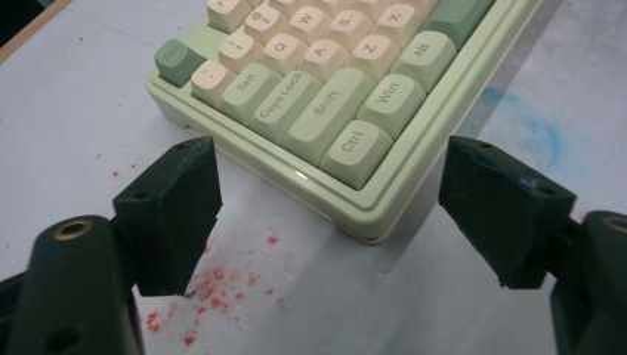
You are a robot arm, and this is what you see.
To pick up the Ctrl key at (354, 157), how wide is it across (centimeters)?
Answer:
It's about 1.7 cm across.
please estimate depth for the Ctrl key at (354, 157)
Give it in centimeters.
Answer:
10.9 cm, roughly.
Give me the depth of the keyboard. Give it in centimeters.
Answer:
Roughly 12.5 cm from the viewpoint.
